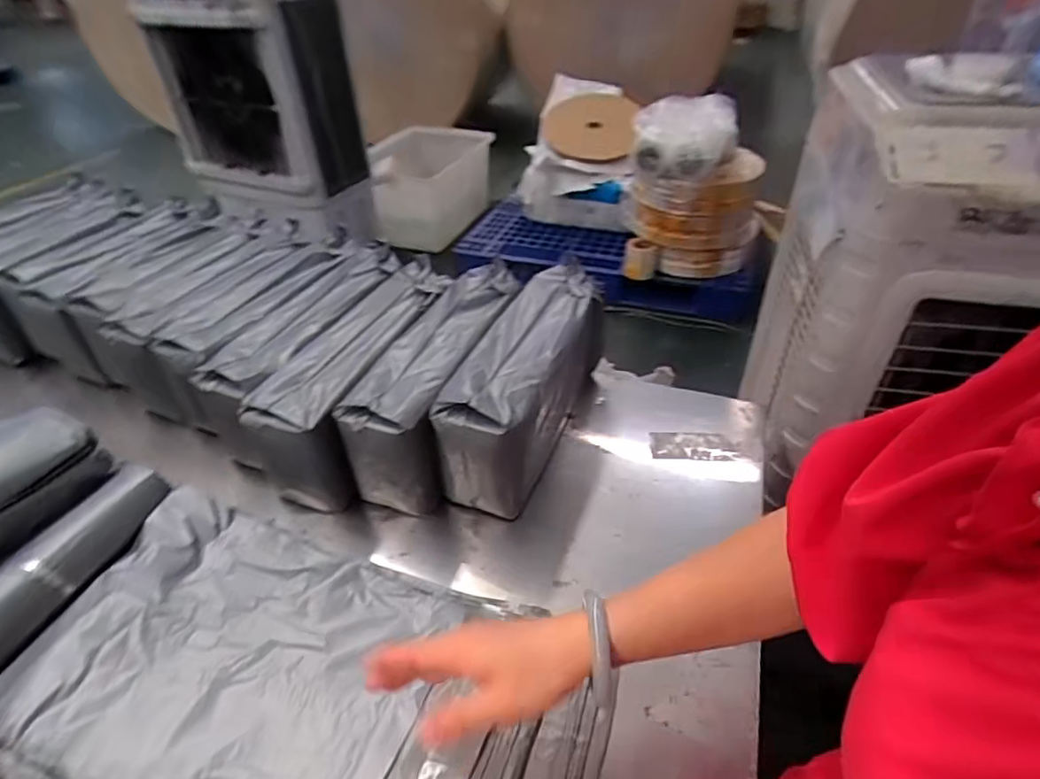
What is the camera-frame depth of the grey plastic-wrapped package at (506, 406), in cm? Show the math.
Opposite edges: (575, 263), (455, 503)
Actual size across the line of sight ~ 32.0 cm
Size in the image = sqrt((575 - 455)**2 + (503 - 263)**2) = 268 px
Focal length ~ 570 px
Distance from the camera = focal length * actual size / size in the image = 570 * 32.0 / 268 = 68.1 cm
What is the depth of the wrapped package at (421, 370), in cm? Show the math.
Opposite edges: (493, 264), (399, 512)
Actual size across the line of sight ~ 31.8 cm
Size in the image = sqrt((493 - 399)**2 + (512 - 264)**2) = 265 px
Distance from the camera = focal length * actual size / size in the image = 570 * 31.8 / 265 = 68.4 cm
